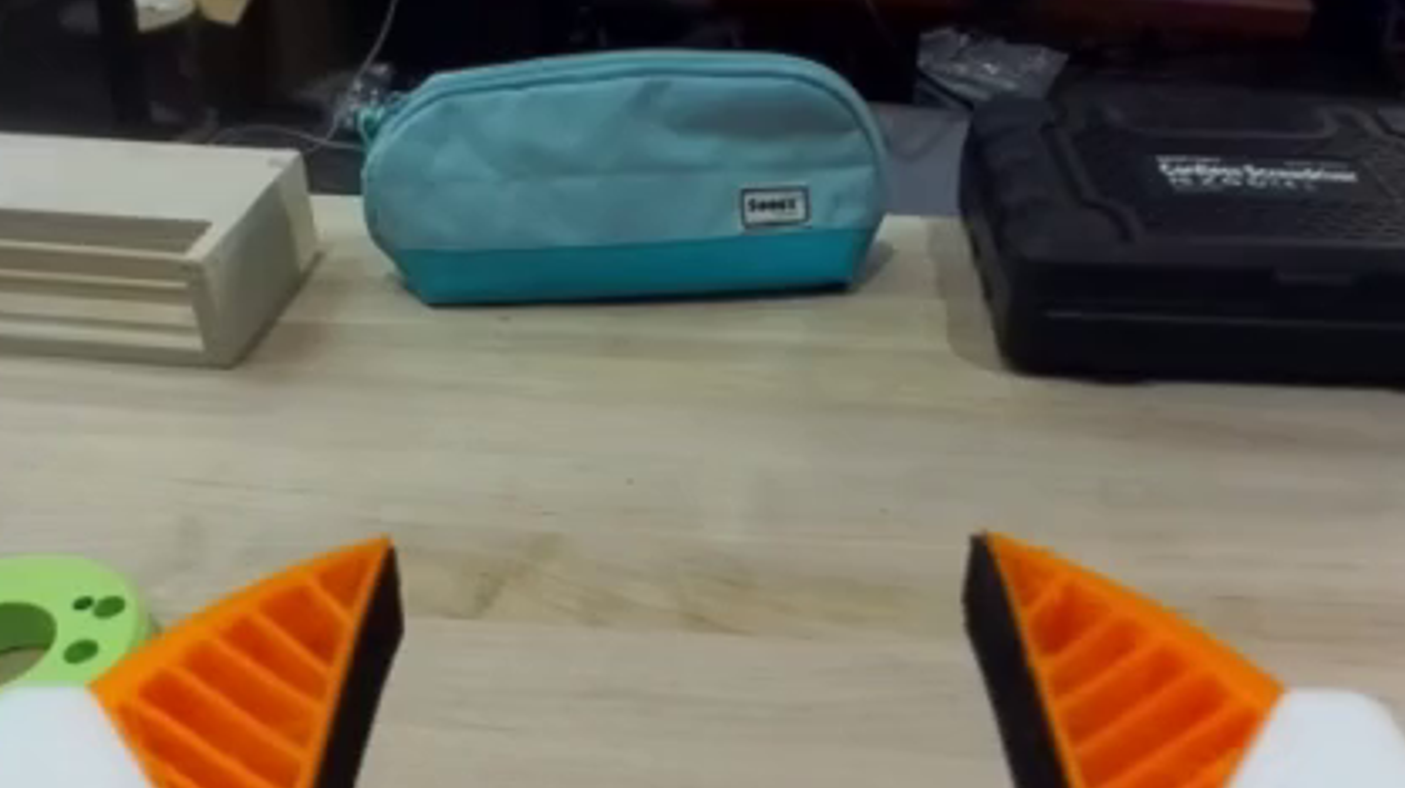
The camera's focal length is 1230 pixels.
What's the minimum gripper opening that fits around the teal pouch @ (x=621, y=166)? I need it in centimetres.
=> 10.6 centimetres.
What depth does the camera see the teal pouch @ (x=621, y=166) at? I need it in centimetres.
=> 54.3 centimetres.
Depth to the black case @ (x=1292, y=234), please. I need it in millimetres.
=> 485 millimetres.
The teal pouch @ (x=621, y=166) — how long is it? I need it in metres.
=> 0.237 metres.
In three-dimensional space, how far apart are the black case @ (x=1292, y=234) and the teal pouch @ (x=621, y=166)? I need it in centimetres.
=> 27.6 centimetres.
